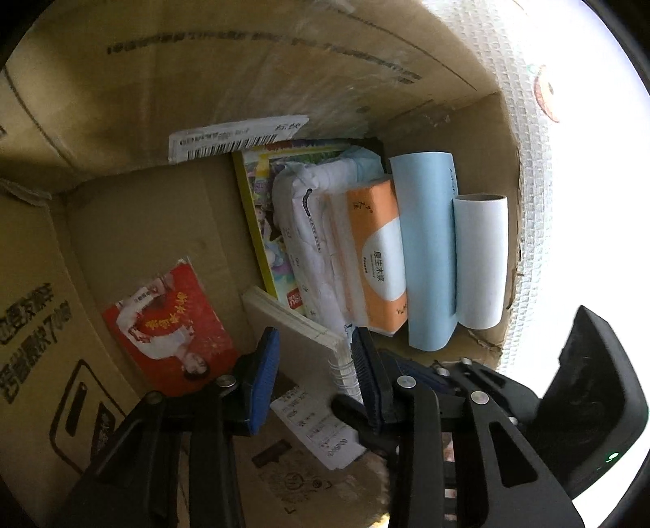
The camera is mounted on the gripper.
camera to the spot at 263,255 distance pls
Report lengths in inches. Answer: 8.1 inches
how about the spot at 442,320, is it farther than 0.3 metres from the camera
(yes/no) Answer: no
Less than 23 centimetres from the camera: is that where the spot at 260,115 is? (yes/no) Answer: yes
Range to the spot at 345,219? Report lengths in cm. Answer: 16.3 centimetres
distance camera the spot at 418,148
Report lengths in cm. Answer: 18.8 centimetres
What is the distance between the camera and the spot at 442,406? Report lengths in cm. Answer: 6.7 centimetres
